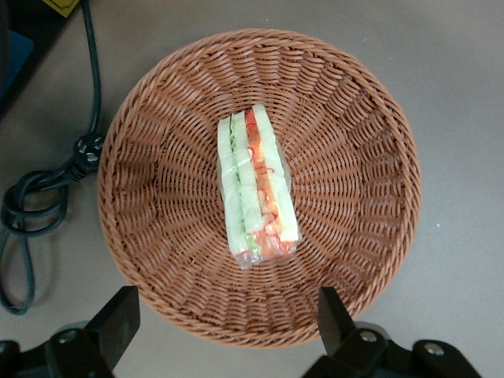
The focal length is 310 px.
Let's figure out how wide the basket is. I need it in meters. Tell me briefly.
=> Just about 0.290m.
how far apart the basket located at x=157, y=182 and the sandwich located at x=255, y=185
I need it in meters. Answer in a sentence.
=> That's roughly 0.138m.
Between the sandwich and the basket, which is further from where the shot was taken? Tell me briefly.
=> Farther: the basket
